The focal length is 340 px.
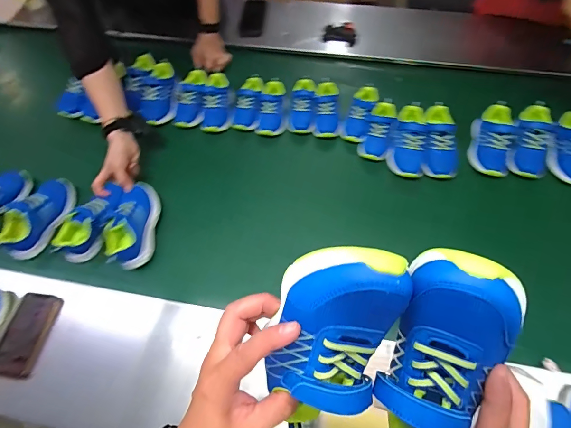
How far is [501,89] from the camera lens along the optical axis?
0.82 meters

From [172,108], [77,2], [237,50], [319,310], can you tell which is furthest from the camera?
[237,50]

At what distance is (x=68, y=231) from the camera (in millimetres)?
745

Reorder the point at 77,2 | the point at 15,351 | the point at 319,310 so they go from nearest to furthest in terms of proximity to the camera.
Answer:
1. the point at 319,310
2. the point at 15,351
3. the point at 77,2

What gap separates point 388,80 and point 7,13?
1.38 meters

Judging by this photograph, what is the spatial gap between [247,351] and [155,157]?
717 mm

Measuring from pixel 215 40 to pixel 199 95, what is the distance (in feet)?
0.83

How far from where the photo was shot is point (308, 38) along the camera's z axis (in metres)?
1.03

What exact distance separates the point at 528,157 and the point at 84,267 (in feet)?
3.47

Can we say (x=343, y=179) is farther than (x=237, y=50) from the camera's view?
No

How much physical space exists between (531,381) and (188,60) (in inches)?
45.50

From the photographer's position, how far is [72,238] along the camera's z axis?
74.6cm

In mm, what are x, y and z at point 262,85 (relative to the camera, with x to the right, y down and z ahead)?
(-62, -350, 919)

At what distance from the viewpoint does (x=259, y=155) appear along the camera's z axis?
0.88 m

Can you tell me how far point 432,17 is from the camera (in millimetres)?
1059

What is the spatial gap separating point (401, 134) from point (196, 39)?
0.69m

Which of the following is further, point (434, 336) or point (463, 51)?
point (463, 51)

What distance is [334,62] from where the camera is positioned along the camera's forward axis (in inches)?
40.06

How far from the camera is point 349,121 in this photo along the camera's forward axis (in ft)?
2.84

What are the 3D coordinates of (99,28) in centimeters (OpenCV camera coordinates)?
(-44.9, -44.9, 82.9)

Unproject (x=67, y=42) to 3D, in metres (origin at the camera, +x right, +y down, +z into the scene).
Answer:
(-0.509, -0.401, 0.805)

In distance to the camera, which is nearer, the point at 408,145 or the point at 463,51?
the point at 408,145

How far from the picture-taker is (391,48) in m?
1.12
